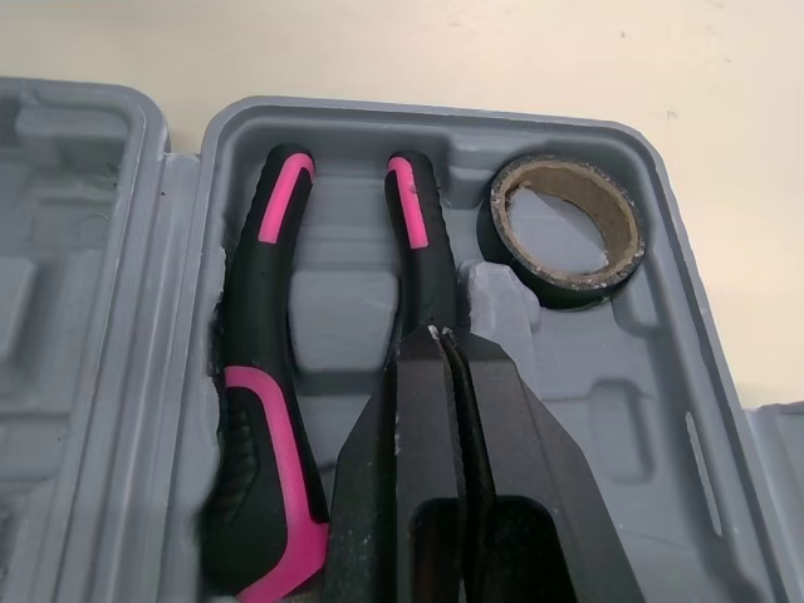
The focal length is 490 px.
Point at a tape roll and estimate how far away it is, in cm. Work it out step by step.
Position in the image: (579, 182)
Opposite edges: (496, 176), (624, 280)
Size in pixels = sqrt((624 - 496)**2 + (280 - 176)**2) = 165 px
True size ~ 4.2 cm
Distance = focal length * true size / size in pixels = 490 * 4.2 / 165 = 12.5 cm
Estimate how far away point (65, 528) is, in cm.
8.5
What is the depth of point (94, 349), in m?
0.097
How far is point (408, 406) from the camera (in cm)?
6.9
